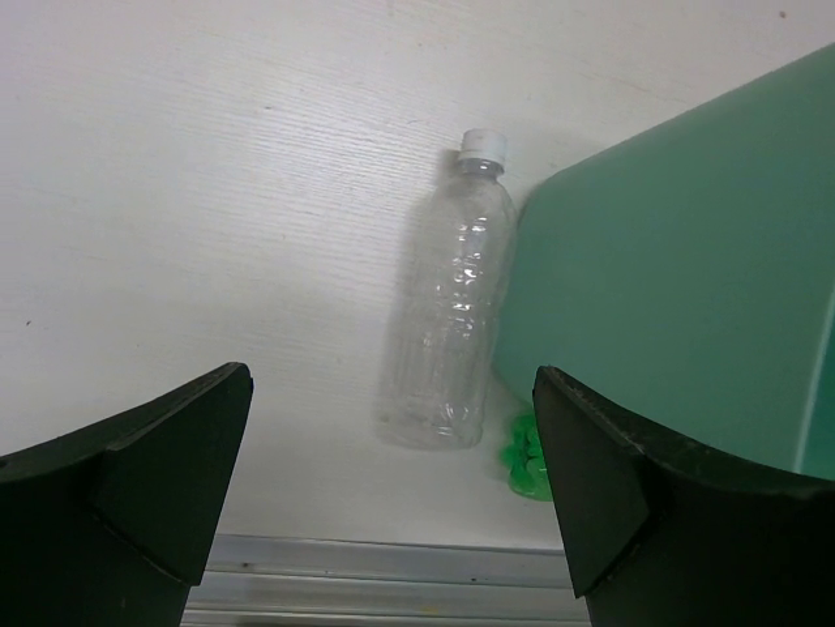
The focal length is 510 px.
<question>my fingertips and the white cap near (485, 144), less than 10 centimetres apart? Write 1 for yes and 0 for no.</question>
<answer>0</answer>
